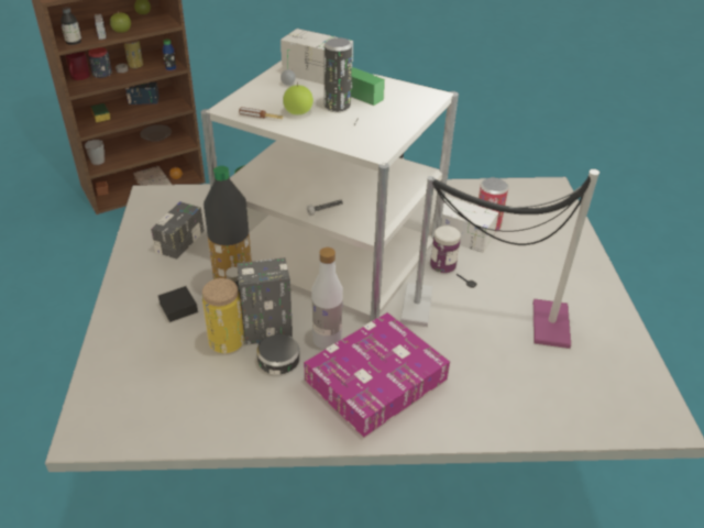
<question>Distance of the can at (x=278, y=354) from the lens? Round it.</question>
<answer>1.4 metres</answer>
<question>Distance of the block at (x=366, y=87) from the lens? Round it.</question>
<answer>1.4 metres</answer>
<question>Can you tell how far pixel (x=314, y=234) is from the camera? Round it.</question>
<answer>1.7 metres</answer>
